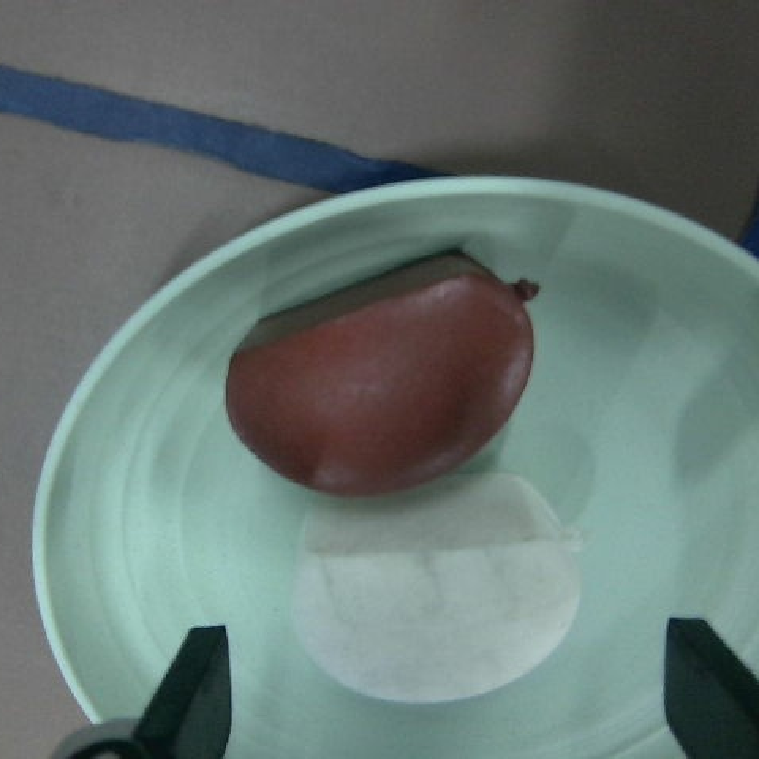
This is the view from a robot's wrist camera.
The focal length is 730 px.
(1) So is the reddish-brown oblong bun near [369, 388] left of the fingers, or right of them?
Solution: Left, no doubt.
